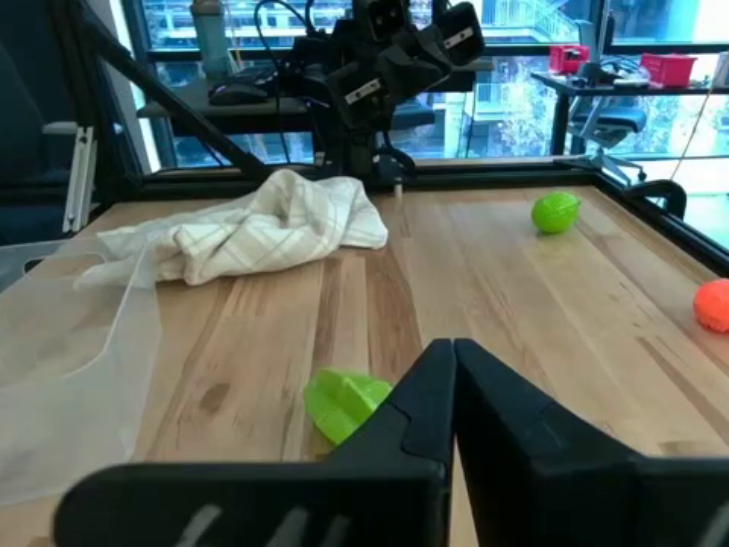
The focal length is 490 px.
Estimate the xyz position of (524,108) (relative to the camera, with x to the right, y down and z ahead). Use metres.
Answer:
(1.119, -1.149, 3.351)

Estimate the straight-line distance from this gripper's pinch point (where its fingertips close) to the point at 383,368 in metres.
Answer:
0.273

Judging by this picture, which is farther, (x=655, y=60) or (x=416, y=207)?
(x=655, y=60)

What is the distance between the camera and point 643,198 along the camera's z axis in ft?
2.101

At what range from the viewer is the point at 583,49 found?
8.007 ft

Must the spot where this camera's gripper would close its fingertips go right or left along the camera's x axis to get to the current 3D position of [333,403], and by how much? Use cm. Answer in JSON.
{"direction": "left", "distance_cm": 3.9}

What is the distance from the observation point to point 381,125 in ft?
1.947

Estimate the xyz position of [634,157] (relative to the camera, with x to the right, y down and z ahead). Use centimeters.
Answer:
(189.8, -81.9, 330.5)

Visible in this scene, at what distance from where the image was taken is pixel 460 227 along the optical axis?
0.618m

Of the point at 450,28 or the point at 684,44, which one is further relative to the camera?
the point at 684,44

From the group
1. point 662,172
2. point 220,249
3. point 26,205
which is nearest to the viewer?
point 220,249

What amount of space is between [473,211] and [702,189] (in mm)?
3335

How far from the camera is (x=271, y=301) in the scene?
474 mm

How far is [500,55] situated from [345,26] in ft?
9.954

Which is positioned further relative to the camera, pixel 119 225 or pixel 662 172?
pixel 662 172

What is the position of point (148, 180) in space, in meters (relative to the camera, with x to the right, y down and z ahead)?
(-0.327, -0.142, 0.781)

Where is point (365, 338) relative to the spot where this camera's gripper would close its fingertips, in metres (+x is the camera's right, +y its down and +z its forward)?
(-0.019, 0.035, 0.307)

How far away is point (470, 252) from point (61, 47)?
57.0 centimetres

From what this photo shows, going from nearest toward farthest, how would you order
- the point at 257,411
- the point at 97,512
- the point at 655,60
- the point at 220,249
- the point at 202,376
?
1. the point at 97,512
2. the point at 257,411
3. the point at 202,376
4. the point at 220,249
5. the point at 655,60

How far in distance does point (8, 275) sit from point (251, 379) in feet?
1.132

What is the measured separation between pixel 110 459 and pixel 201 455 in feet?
0.180

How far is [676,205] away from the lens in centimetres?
62.0

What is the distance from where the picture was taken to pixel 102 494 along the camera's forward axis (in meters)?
0.037

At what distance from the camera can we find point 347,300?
0.470 metres

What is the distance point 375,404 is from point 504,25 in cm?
357.6

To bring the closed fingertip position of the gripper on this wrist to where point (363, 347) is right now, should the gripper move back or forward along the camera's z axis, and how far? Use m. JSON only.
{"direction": "forward", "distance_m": 0.296}

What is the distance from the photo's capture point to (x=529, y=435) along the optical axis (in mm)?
62
